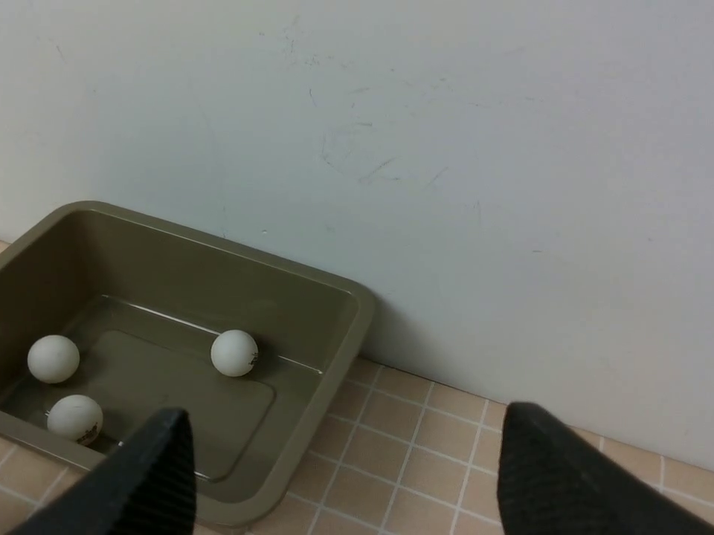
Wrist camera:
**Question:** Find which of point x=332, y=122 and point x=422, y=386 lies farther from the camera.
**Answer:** point x=422, y=386

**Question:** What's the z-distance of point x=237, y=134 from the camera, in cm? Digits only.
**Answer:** 50.6

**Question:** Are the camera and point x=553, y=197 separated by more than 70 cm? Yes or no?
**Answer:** no

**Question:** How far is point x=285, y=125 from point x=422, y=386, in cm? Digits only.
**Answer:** 25.8

